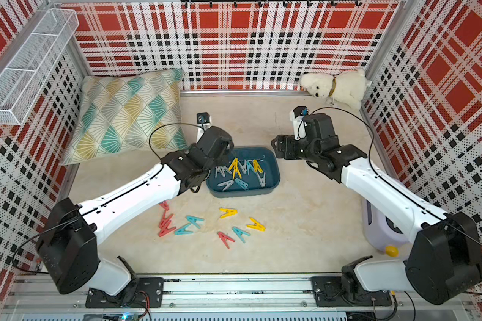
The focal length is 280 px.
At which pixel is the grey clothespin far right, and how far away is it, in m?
(263, 180), 0.953 m
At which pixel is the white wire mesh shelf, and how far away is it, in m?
(9, 100), 0.701 m
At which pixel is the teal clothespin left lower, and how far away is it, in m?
(180, 231), 0.848 m
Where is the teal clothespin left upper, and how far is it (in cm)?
(194, 220), 87.6 cm
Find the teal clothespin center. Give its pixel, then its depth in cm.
(241, 232), 84.9 cm
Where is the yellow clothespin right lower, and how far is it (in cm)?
(255, 224), 86.8 cm
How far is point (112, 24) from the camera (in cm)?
101.8
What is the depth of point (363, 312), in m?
0.73
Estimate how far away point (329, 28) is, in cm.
104.8
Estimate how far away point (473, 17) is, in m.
0.73
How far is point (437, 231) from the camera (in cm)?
42.3
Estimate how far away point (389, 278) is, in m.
0.55
